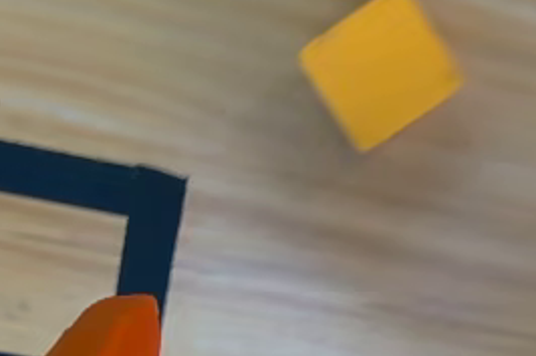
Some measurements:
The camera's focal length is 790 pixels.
1. How wide is the yellow cube at (379, 69) where the fingers would close on it? In inches, please.
1.6in.
2. Please compute the straight-line distance between the tape square at (35, 286) and the yellow cube at (379, 69). In inches, please.
6.2in.
3. As seen in the photo, which lies farther from the camera: the yellow cube at (379, 69) or the tape square at (35, 286)?
The tape square.
